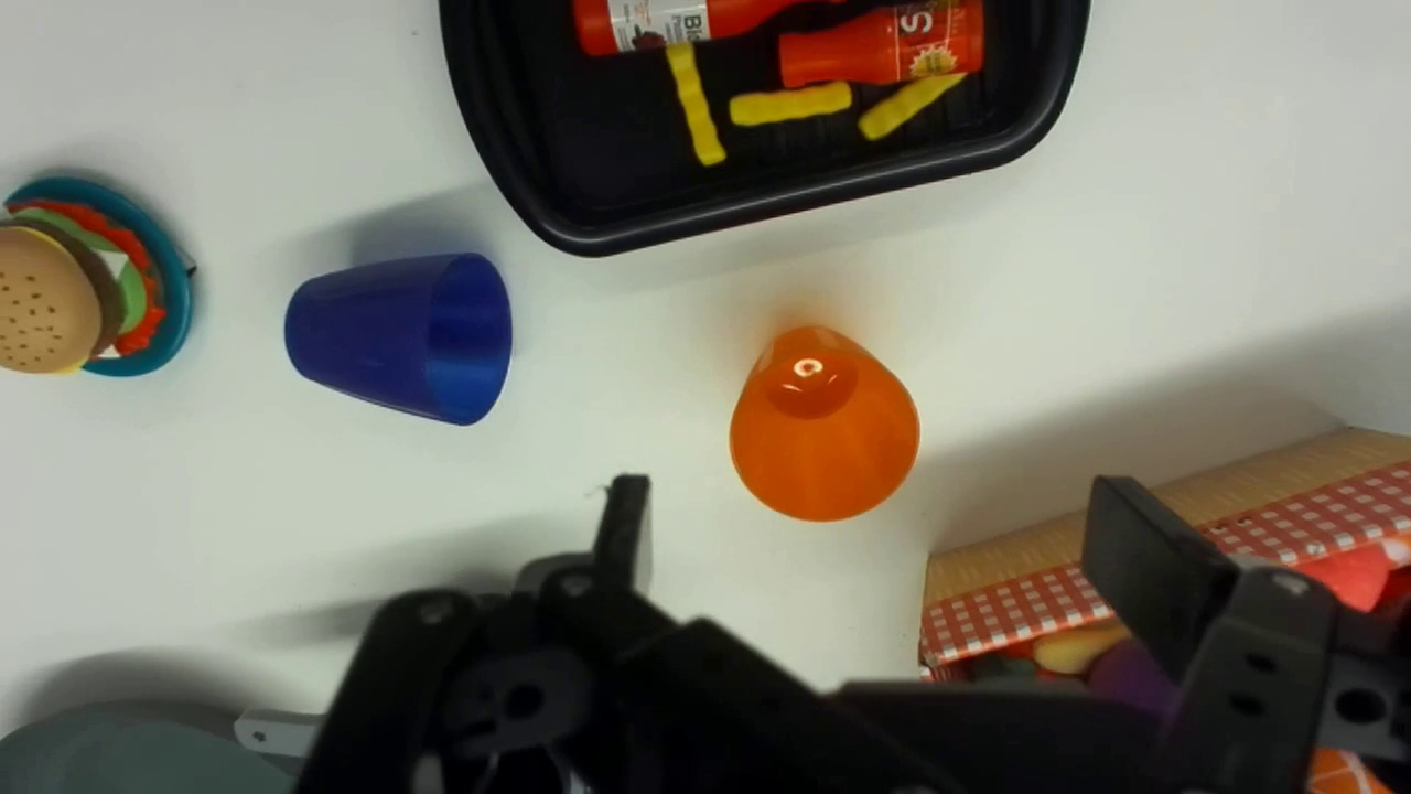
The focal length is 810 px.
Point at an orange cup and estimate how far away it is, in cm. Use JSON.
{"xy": [821, 452], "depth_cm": 35.3}
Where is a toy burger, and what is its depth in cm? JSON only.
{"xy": [44, 298], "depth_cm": 34.0}
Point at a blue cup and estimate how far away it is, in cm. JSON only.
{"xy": [369, 335], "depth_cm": 34.2}
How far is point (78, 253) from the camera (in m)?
0.35
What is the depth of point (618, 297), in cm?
39.6
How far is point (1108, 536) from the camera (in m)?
0.15
